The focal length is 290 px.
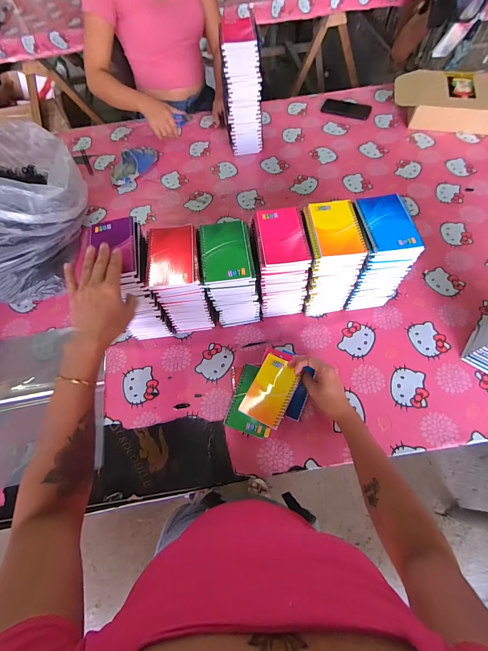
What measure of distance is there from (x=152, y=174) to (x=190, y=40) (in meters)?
0.56

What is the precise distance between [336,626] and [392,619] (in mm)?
45

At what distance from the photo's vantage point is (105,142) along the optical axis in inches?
42.48

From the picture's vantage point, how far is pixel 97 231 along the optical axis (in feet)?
1.80

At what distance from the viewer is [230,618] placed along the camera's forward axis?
0.22 m

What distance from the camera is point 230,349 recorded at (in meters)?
0.68

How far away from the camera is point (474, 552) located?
1280mm

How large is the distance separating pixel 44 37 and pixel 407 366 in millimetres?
2441

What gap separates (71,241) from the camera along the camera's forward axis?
2.594ft

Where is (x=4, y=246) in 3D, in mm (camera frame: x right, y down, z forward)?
(-551, -181, 678)

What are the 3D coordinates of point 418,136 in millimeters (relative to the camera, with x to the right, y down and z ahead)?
(584, -633, 988)

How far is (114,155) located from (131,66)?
0.34 metres

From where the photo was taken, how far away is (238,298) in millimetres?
587

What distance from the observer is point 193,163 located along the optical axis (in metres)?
1.00

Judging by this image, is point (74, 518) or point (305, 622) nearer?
point (305, 622)

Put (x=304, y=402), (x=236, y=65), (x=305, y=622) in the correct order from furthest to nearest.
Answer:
(x=236, y=65) → (x=304, y=402) → (x=305, y=622)

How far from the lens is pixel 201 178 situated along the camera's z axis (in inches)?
37.81

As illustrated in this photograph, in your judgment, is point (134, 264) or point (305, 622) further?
point (134, 264)

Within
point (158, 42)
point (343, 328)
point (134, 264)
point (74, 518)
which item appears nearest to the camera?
point (74, 518)

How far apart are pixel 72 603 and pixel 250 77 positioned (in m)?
1.10

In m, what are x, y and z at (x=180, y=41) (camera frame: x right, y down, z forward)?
(-0.228, -1.019, 1.058)

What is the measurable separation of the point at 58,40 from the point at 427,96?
76.86 inches

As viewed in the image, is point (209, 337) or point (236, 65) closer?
point (209, 337)
